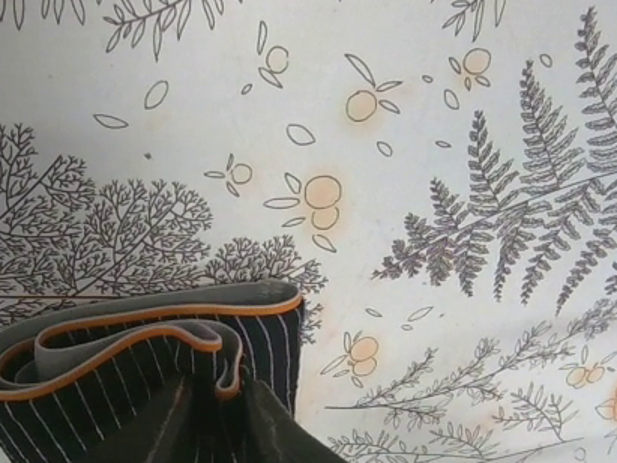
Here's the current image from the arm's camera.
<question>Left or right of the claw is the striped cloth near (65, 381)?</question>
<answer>Left.</answer>
